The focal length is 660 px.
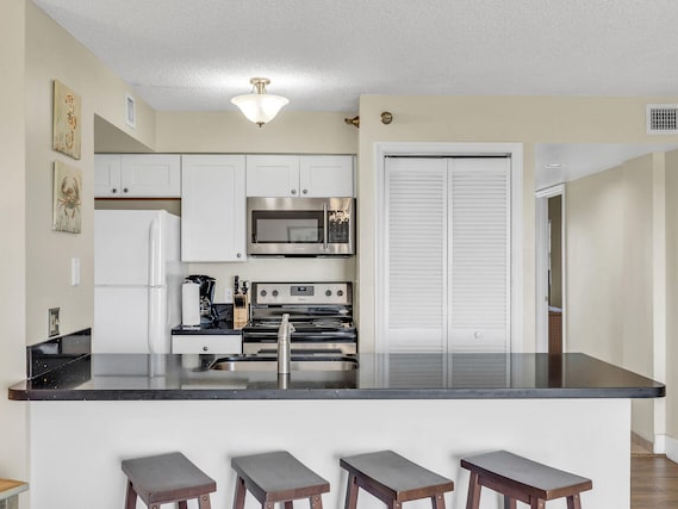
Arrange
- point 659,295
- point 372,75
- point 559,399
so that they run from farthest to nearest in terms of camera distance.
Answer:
point 659,295 > point 372,75 > point 559,399

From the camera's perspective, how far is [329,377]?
8.41ft

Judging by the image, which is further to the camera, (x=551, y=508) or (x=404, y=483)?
(x=551, y=508)

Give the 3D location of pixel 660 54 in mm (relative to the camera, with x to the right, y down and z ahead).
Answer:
(1648, -1025, 3356)

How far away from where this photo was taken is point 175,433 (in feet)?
8.30

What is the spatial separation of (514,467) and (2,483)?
1.73 m

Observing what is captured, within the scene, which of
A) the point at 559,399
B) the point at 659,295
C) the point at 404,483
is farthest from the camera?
the point at 659,295

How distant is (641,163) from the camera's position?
4795 mm

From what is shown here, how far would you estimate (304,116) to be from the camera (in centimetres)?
474

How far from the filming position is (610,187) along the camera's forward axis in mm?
5377

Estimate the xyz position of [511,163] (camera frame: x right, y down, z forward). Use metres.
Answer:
(1.12, -0.59, 4.24)

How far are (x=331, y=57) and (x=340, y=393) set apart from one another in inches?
74.5

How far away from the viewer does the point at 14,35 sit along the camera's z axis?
261 centimetres

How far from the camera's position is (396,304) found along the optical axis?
168 inches

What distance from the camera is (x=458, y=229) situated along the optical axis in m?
4.28

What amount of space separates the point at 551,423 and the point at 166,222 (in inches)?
109

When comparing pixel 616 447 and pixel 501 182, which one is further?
pixel 501 182

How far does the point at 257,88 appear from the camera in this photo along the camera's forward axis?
3854 millimetres

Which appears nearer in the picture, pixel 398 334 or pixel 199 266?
pixel 398 334

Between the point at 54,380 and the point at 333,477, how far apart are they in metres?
1.15

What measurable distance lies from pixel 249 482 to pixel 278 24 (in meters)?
1.96

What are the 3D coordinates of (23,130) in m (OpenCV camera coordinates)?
(-1.24, -0.49, 2.58)

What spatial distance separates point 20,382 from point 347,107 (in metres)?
2.83
